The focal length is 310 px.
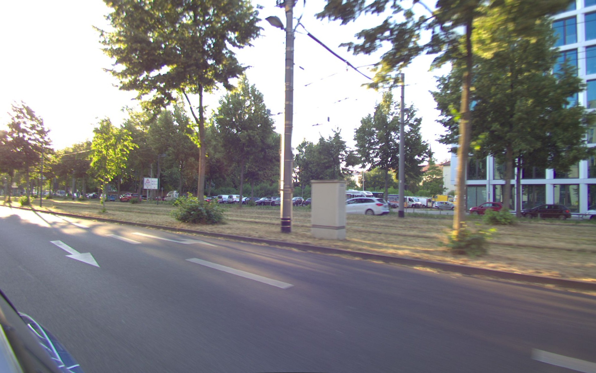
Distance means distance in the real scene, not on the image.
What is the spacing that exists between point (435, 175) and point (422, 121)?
19707 mm

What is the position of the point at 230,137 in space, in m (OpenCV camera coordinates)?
(-5.84, -4.32, 28.66)

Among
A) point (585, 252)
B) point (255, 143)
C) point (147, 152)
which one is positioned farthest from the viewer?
point (147, 152)

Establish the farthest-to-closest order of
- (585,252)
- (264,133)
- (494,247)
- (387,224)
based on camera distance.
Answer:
(264,133)
(387,224)
(585,252)
(494,247)

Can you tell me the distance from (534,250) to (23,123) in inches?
1635

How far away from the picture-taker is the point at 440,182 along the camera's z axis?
45.7 metres

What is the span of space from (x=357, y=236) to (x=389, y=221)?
24.8 ft

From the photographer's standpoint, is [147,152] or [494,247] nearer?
[494,247]

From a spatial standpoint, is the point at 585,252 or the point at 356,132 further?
the point at 356,132

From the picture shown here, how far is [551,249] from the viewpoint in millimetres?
8200

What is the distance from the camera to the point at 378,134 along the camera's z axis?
27.4 metres

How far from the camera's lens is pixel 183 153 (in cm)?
3223

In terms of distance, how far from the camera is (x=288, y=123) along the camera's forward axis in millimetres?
10173

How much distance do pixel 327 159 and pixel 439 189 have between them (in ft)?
98.0

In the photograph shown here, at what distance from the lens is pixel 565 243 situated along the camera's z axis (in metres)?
9.09

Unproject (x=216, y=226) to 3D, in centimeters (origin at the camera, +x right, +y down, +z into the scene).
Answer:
(-309, 158, 1241)

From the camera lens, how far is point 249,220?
1711cm

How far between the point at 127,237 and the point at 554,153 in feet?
91.0

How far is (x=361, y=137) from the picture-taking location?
97.2 feet

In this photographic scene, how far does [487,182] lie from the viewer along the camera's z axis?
118 feet

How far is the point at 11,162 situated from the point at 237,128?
22.0m

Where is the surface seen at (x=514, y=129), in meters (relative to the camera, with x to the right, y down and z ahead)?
(10.65, -2.61, 14.89)

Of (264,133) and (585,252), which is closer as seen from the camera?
(585,252)
